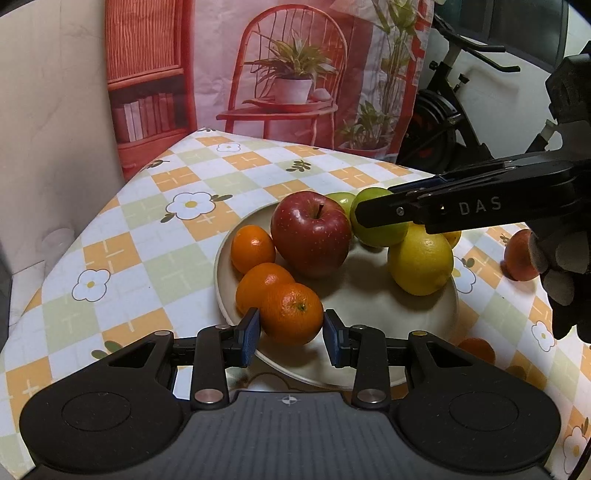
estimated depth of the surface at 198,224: 27 cm
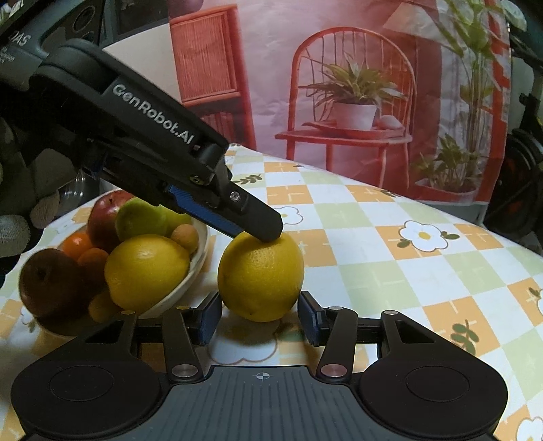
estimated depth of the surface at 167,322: 8 cm
